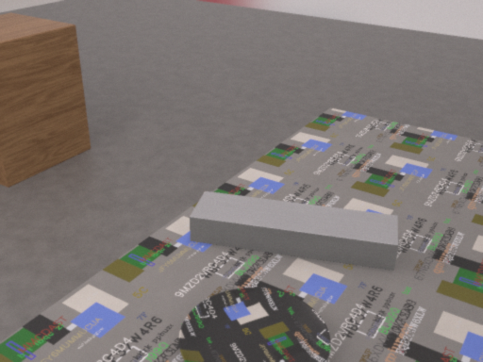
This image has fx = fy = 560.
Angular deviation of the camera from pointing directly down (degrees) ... 62
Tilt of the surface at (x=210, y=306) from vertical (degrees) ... 60
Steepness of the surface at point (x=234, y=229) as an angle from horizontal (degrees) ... 90
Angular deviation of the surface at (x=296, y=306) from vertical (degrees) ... 59
